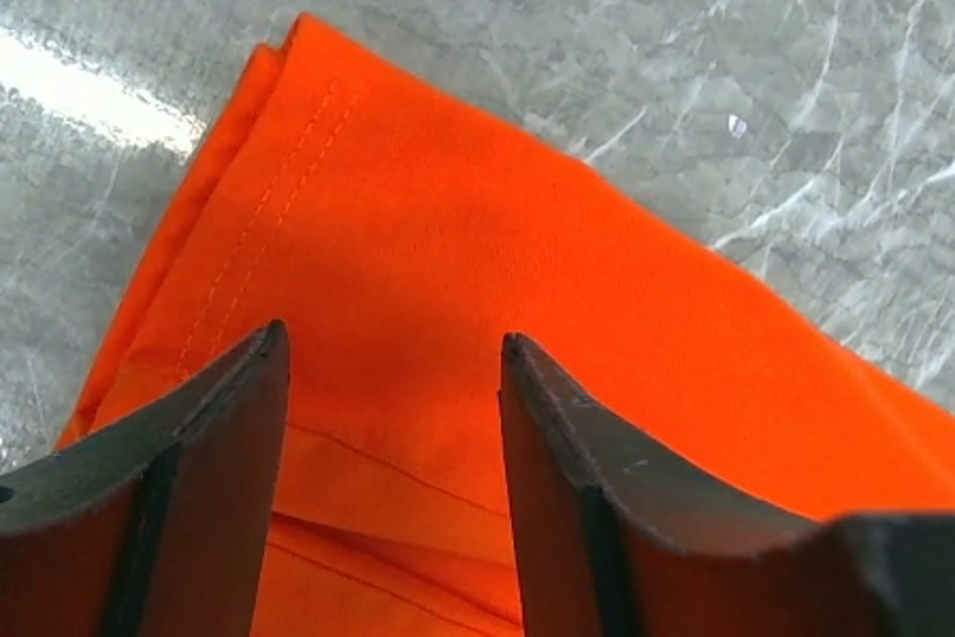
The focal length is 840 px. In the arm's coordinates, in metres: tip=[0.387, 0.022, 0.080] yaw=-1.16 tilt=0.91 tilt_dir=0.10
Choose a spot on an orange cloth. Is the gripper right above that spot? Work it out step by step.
Orange cloth: at (359, 207)
Going straight down, the gripper lands at: (309, 313)
Offset right in the image ≈ 0.012 m
Offset up in the image ≈ 0.026 m
Image right, in the arm's axes = (cos(yaw), sin(yaw)) = (cos(-1.16), sin(-1.16)) = (0.399, -0.917)
Image up, in the arm's axes = (-sin(yaw), cos(yaw)) = (0.917, 0.399)
Move = offset right × image right + offset up × image up = 0.012 × (0.399, -0.917) + 0.026 × (0.917, 0.399) = (0.029, -0.001) m
Target = tip + move = (0.387, 0.022) + (0.029, -0.001) = (0.416, 0.021) m
Distance to move = √(0.029² + (-0.001)²) = 0.029 m
Lined up (within 0.02 m)? 0.029 ≥ 0.02, so no
